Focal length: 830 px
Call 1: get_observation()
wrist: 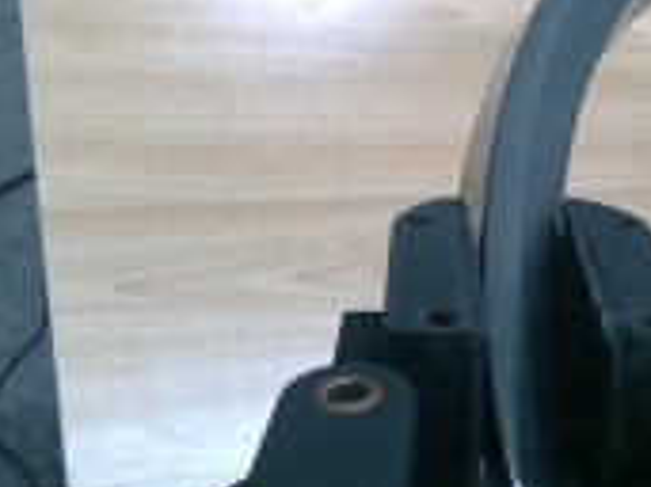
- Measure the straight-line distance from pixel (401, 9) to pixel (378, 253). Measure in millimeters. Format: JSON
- {"result_mm": 166}
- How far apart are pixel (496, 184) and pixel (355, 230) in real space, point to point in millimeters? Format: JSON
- {"result_mm": 309}
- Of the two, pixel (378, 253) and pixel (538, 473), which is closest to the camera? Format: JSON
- {"result": "pixel (538, 473)"}
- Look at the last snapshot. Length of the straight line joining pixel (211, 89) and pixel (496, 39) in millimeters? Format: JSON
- {"result_mm": 180}
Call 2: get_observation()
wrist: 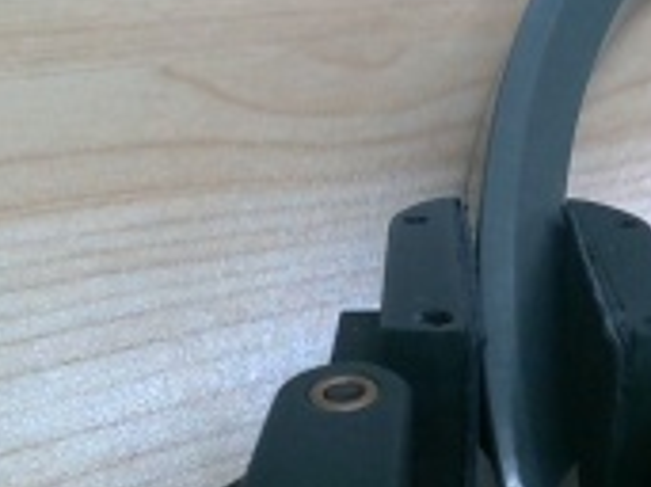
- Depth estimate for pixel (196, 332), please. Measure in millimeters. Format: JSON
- {"result_mm": 126}
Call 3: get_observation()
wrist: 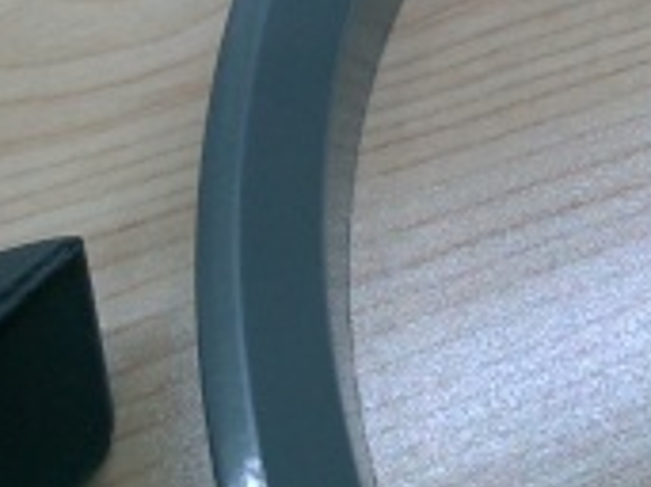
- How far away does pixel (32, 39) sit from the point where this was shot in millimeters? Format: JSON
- {"result_mm": 126}
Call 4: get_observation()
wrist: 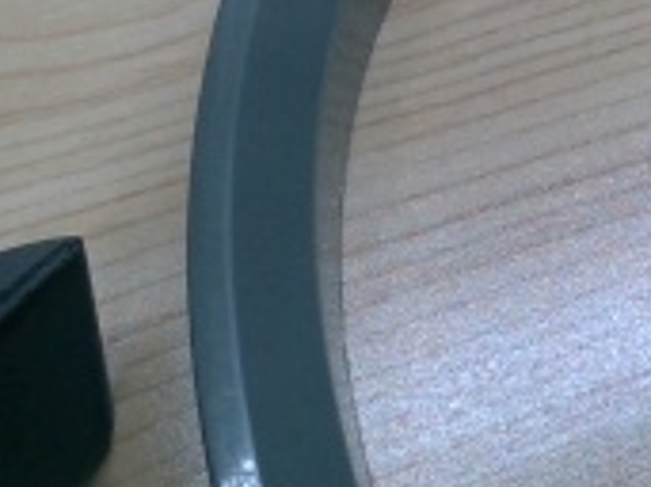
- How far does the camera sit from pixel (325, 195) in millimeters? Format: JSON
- {"result_mm": 95}
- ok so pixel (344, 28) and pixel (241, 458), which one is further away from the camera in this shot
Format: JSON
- {"result": "pixel (344, 28)"}
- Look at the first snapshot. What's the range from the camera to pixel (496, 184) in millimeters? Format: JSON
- {"result_mm": 102}
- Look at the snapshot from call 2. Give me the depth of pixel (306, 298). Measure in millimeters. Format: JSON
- {"result_mm": 128}
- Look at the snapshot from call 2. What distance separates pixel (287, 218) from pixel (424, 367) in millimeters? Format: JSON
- {"result_mm": 57}
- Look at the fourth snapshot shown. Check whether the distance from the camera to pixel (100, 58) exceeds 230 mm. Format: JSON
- {"result": false}
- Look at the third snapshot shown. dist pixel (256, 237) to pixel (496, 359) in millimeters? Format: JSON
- {"result_mm": 33}
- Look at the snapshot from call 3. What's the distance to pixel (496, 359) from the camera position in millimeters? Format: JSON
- {"result_mm": 96}
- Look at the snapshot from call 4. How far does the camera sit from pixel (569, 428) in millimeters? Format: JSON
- {"result_mm": 91}
